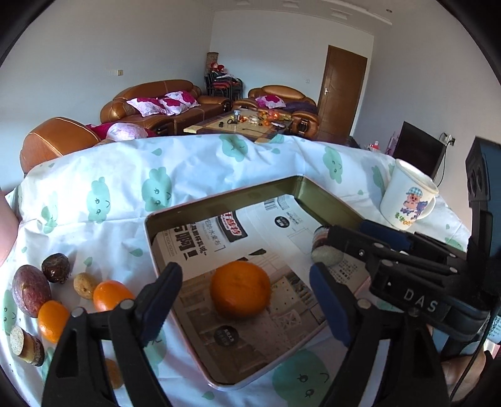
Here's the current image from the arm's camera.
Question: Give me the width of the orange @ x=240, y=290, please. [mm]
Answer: 45 mm

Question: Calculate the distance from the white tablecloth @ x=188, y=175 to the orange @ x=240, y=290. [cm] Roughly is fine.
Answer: 17 cm

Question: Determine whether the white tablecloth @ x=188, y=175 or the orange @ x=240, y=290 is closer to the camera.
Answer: The orange

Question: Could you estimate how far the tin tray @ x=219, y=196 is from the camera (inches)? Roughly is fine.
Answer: 7 in

